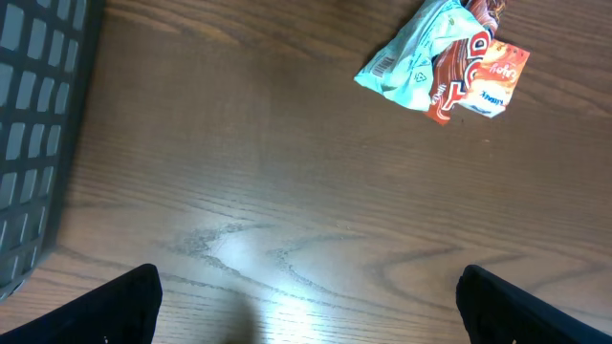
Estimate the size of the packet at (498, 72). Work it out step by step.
Actual size ≈ 7.1 cm
Edges: (479, 112), (512, 46)
Apparent size = √((512 − 479)² + (112 − 46)²) = 74 px
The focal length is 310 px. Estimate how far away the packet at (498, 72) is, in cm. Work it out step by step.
Depth = focal length × actual size / apparent size = 310 × 7.1 / 74 = 29.7 cm
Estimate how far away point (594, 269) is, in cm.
38.2
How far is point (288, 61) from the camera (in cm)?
32.3
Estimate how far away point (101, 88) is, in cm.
30.6
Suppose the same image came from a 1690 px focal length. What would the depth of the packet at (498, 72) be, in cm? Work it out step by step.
Depth = focal length × actual size / apparent size = 1690 × 7.1 / 74 = 162.1 cm
